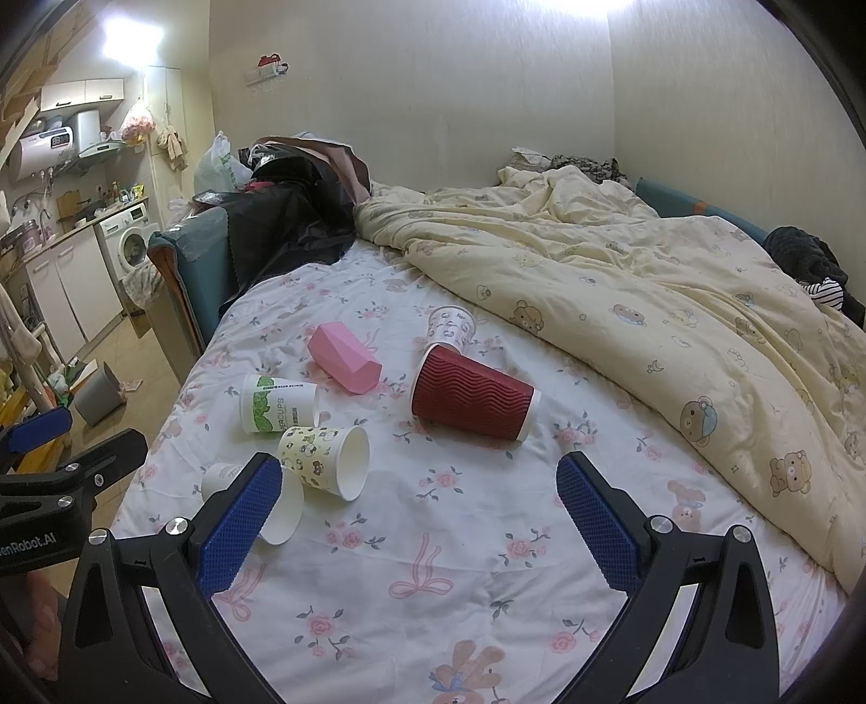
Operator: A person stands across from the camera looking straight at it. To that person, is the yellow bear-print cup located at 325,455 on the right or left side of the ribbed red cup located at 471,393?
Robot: right
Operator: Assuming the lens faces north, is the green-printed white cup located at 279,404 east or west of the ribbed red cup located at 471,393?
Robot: west
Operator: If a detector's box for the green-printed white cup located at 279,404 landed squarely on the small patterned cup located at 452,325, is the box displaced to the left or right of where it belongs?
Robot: right
